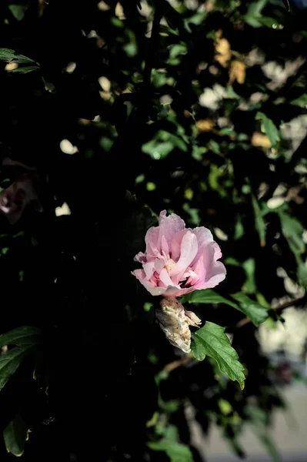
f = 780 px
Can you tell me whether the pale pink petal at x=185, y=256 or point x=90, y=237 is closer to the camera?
the pale pink petal at x=185, y=256
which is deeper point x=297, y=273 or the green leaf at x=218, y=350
point x=297, y=273
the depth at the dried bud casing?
0.522 m
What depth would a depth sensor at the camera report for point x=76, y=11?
0.649 m
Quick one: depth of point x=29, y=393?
0.602 m
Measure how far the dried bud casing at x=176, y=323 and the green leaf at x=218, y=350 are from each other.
0.037 m
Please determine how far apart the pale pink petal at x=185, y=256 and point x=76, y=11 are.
0.251 m
